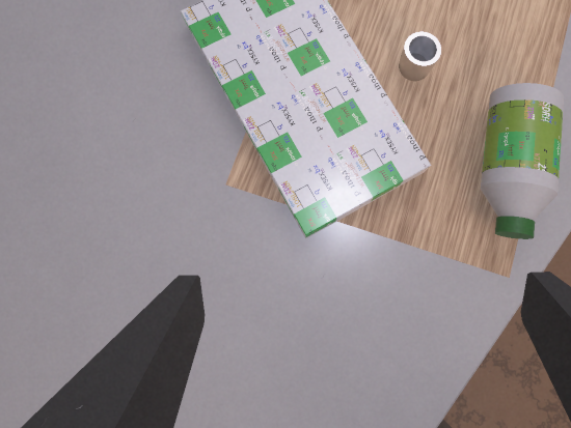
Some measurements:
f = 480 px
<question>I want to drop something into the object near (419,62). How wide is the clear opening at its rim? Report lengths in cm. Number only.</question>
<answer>2.5</answer>
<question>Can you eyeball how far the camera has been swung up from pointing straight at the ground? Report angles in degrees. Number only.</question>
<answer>9</answer>
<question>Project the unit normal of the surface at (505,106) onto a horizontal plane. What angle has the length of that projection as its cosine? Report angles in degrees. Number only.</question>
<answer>36</answer>
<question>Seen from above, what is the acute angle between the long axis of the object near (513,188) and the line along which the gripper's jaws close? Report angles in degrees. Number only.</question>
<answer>80</answer>
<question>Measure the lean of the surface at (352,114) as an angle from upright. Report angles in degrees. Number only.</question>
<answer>90</answer>
